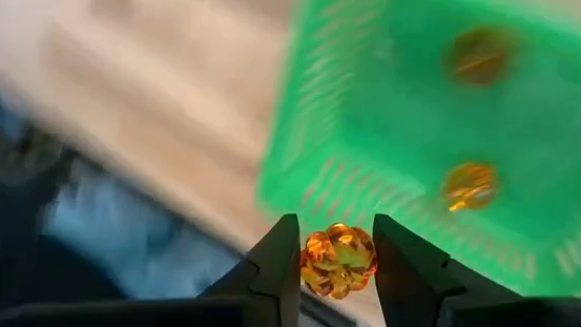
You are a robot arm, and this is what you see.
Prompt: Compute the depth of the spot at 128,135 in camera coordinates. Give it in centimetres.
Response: 26.9 centimetres

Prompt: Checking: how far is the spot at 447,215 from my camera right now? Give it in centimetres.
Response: 16.9 centimetres

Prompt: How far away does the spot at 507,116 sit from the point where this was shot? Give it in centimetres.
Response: 14.0 centimetres

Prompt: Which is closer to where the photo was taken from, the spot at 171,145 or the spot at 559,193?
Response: the spot at 559,193

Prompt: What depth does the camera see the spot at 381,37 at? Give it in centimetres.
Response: 15.0 centimetres

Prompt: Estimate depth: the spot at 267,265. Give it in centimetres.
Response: 7.1 centimetres

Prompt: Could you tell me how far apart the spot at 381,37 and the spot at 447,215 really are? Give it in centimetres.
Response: 9.4 centimetres

